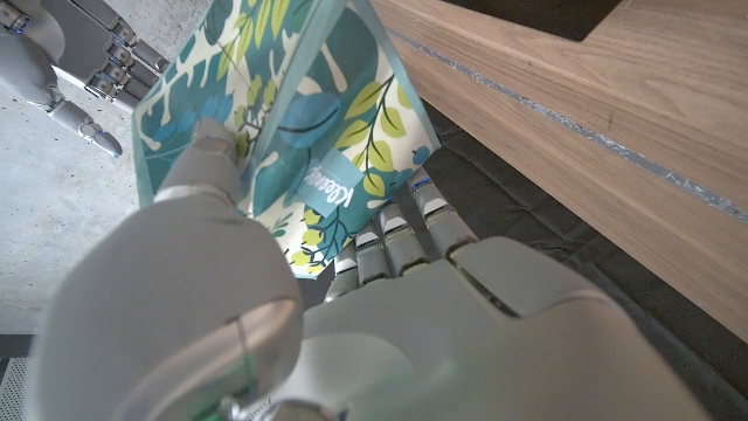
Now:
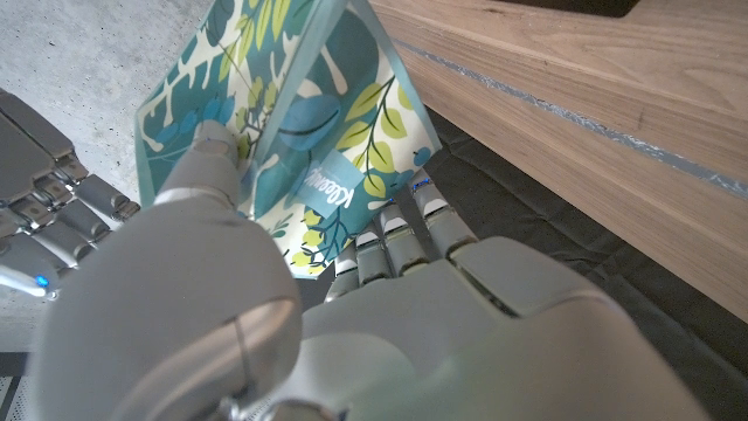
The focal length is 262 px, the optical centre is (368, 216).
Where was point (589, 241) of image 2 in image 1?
[566, 231]
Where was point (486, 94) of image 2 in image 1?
[476, 89]
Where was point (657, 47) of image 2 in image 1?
[623, 58]
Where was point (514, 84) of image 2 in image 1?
[502, 82]
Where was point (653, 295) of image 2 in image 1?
[620, 281]
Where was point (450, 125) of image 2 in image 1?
[442, 117]
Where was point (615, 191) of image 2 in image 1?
[589, 185]
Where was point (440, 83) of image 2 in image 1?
[432, 75]
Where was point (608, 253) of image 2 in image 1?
[582, 242]
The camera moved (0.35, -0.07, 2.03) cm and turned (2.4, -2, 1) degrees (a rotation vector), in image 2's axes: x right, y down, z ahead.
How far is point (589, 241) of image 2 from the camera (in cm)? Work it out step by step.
Same point in image 1: (566, 231)
Lens distortion: small
Without the rotation = (566, 231) rotated by (-2.4, 2, -1) degrees = (582, 239)
Parallax in x = 582 − 589 = -7 px, too small to triangulate
Estimated depth ≈ 47.3 cm
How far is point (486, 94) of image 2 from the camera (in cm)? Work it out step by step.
Same point in image 1: (476, 89)
Lens distortion: small, but non-square pixels can throw off triangulation
Estimated depth ≈ 44.3 cm
